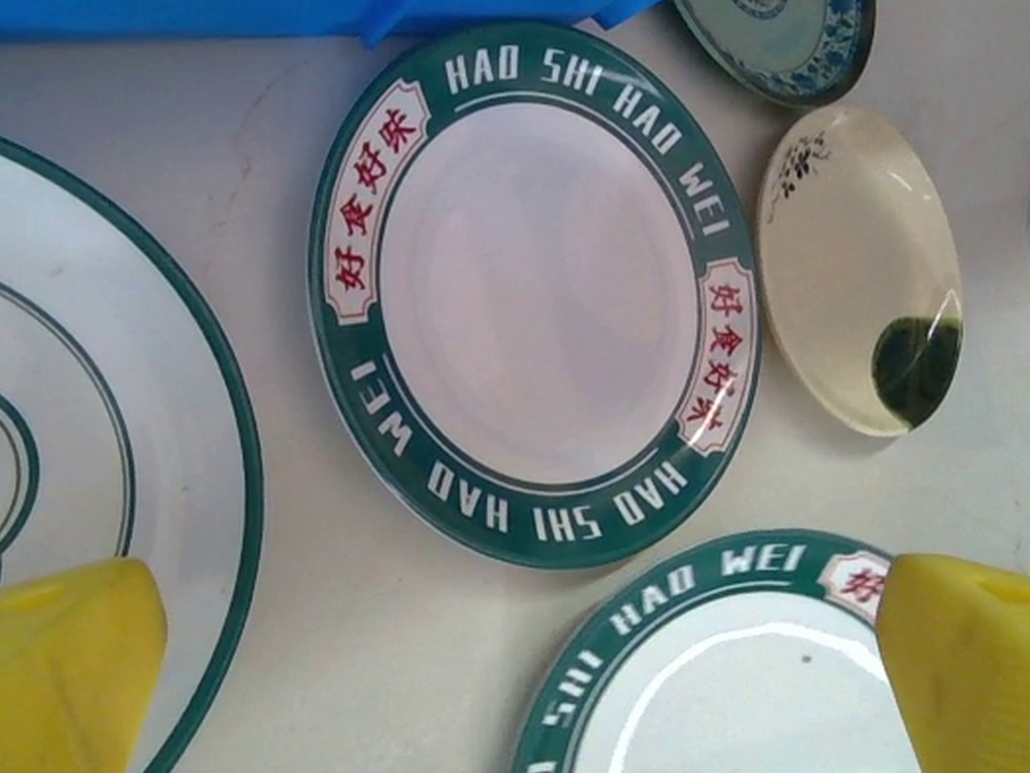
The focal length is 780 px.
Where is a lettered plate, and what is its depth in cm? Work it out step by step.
Location: (533, 265)
Edges: (501, 24), (566, 566)
Apparent size = sqrt((566 - 501)^2 + (566 - 24)^2) = 546 px
Actual size: about 17.5 cm
Distance from the camera = focal length * actual size / apparent size = 780 * 17.5 / 546 = 25.0 cm
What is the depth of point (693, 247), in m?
0.300
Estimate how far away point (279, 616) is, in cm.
20.9
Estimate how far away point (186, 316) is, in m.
0.189
